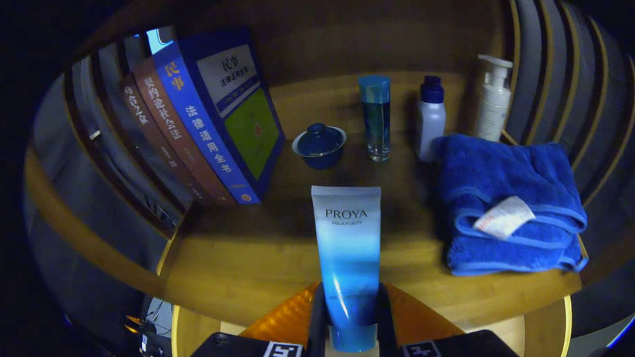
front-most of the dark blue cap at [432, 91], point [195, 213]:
dark blue cap at [432, 91]
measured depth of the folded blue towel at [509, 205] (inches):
5.1
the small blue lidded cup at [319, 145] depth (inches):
11.5
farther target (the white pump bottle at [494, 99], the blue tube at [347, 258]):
white pump bottle
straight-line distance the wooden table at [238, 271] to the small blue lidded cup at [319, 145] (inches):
8.0
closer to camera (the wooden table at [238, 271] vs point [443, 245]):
point [443, 245]
